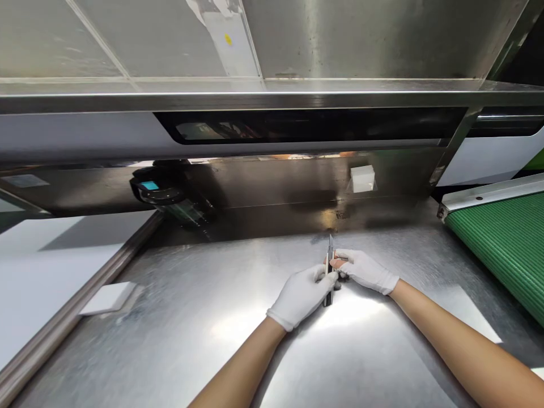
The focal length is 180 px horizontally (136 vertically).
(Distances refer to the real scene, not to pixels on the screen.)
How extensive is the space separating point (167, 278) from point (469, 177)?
35.89 inches

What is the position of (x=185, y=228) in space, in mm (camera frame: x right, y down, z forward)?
(-236, 94, 670)

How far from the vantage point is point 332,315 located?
1.060ft

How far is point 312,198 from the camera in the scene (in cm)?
89.0

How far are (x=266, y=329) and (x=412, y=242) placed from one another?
0.379m

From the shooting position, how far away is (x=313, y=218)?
2.845ft

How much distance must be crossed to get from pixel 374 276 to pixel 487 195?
38.2 cm

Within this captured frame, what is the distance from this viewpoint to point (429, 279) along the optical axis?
0.307m

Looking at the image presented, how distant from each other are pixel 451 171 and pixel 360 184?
31.2cm

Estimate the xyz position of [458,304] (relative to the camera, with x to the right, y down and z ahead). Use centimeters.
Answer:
(33.7, 25.5, 25.5)

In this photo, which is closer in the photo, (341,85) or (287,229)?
(341,85)

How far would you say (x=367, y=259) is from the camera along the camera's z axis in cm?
32.2

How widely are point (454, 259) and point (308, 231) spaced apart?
1.940ft

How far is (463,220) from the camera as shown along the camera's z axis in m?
0.311

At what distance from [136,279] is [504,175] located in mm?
1135

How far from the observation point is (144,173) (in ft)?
1.652

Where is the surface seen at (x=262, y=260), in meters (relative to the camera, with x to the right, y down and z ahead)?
(-0.017, 0.179, 0.478)

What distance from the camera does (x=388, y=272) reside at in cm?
29.5

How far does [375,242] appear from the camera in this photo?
0.418 metres
